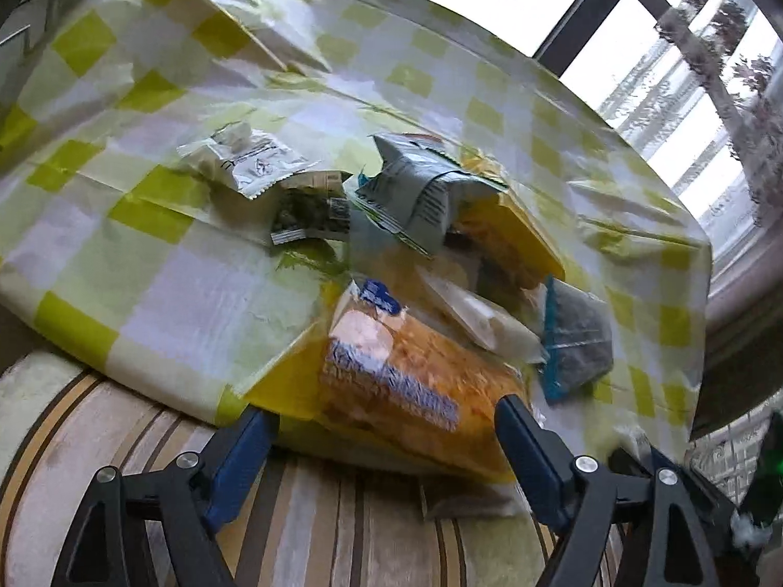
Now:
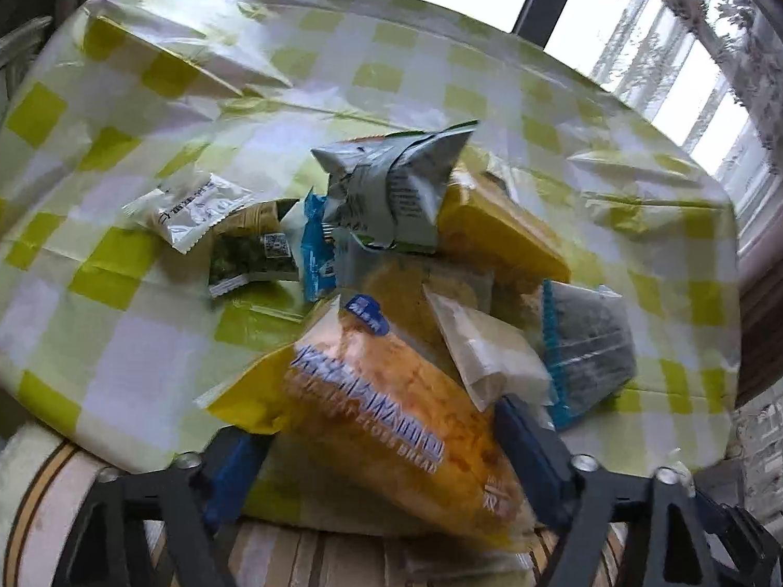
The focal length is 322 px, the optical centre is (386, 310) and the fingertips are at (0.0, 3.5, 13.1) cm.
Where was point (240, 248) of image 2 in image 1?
[305, 205]
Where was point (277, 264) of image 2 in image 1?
[337, 225]
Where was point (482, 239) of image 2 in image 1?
[505, 235]
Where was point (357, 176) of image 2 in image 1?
[411, 167]
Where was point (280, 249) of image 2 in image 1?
[343, 212]
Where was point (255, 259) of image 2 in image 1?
[317, 217]
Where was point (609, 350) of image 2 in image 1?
[594, 342]
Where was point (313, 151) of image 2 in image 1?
[372, 136]
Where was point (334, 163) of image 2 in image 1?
[392, 150]
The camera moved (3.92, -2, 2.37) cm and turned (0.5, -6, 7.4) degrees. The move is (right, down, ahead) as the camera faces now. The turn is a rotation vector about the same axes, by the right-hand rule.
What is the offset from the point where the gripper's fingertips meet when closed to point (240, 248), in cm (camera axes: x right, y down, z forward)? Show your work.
In image 1: (305, 205)
Lens distortion: too large to triangulate
Estimated depth: about 14.7 cm
Right of the camera: about -7.3 cm
Down from the camera: about -3.1 cm
Offset = (right, down, depth) - fingertips = (-7.3, -3.1, 14.7) - (0.0, 3.5, 13.1) = (-7.3, -6.6, 1.6) cm
If I closed now, would that point be between the fingertips? no
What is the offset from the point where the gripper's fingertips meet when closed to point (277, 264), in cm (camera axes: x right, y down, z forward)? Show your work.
In image 1: (337, 225)
Lens distortion: small
Without the rotation = (337, 225) rotated by (-0.5, 6, -7.4) degrees = (361, 234)
Shift in x = 361 - 277 = 84 px
Pixels from centre = 361 - 386 = -25 px
Depth = (focal length * move right - pixels from centre * move ahead) / shift = (322 * 3.92 - (-25) * 2.37) / 84 = (1262.24 - (-59.25)) / 84 = 1321.49 / 84 = 15.7 cm
Right of the camera: about -5.6 cm
Down from the camera: about -2.4 cm
Offset = (right, down, depth) - fingertips = (-5.6, -2.4, 15.7) - (0.0, 3.5, 13.1) = (-5.6, -5.9, 2.6) cm
If I closed now, would that point be between the fingertips? no
